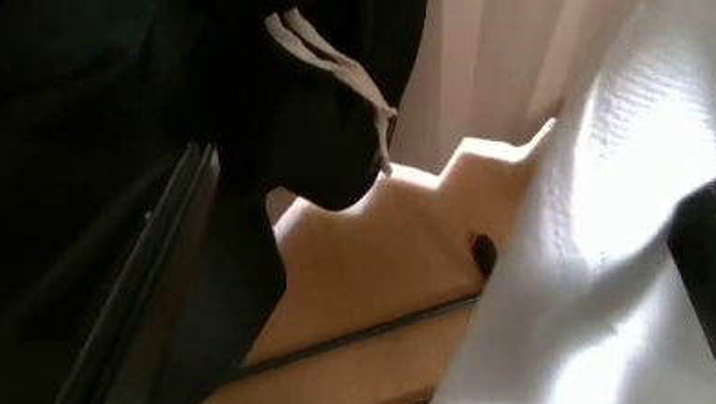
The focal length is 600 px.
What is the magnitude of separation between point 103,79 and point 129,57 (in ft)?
0.057

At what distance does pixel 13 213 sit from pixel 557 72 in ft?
3.211

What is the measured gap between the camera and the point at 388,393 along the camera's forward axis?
3.593ft

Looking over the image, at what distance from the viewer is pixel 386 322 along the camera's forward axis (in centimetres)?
115.0

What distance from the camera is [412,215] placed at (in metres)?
1.268

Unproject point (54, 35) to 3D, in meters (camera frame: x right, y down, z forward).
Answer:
(-0.115, -0.063, 0.228)

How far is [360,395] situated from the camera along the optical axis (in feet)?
3.603

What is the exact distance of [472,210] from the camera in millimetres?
1262

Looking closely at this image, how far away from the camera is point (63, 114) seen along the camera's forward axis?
0.236 meters

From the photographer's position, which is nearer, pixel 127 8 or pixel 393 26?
pixel 127 8

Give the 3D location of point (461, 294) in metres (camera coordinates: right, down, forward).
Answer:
(0.197, 0.179, 1.166)

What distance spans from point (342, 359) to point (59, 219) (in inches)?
36.88

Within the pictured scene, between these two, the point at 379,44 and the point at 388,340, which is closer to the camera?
the point at 379,44

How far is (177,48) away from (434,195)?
103.4 centimetres

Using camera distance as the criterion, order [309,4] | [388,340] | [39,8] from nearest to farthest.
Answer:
1. [39,8]
2. [309,4]
3. [388,340]

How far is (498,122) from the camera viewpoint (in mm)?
1128

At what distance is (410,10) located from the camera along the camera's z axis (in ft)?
1.542

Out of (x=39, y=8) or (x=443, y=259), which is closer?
(x=39, y=8)

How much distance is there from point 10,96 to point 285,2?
0.492 ft

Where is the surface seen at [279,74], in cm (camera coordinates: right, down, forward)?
(-4.5, -7.2, 33.7)

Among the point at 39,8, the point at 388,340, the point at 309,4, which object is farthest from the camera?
the point at 388,340

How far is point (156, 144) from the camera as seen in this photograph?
271 mm

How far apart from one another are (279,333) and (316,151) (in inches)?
32.72
